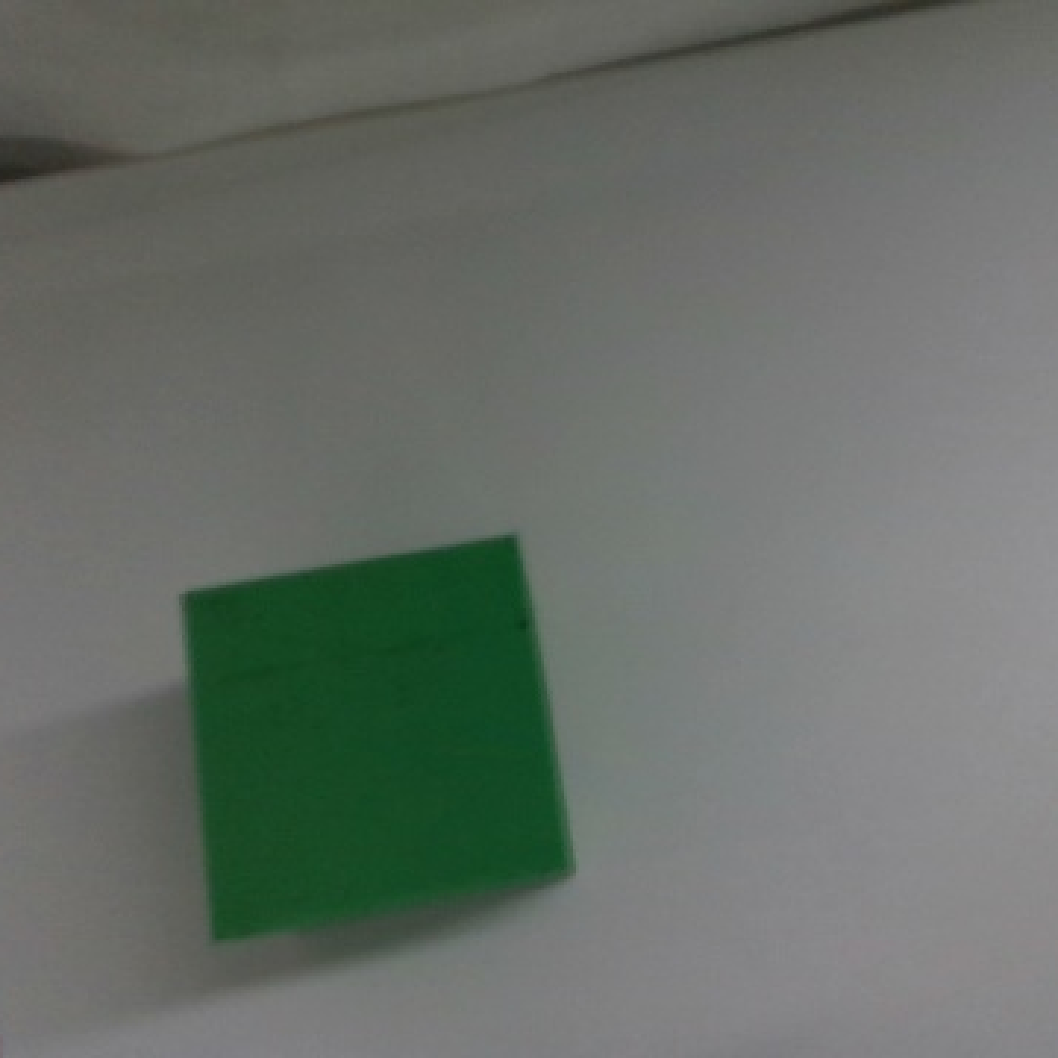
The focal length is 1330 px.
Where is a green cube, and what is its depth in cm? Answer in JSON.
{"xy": [377, 733], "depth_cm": 19.9}
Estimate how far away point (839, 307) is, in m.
0.258
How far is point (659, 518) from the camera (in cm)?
25.1
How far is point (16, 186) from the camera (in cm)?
26.1
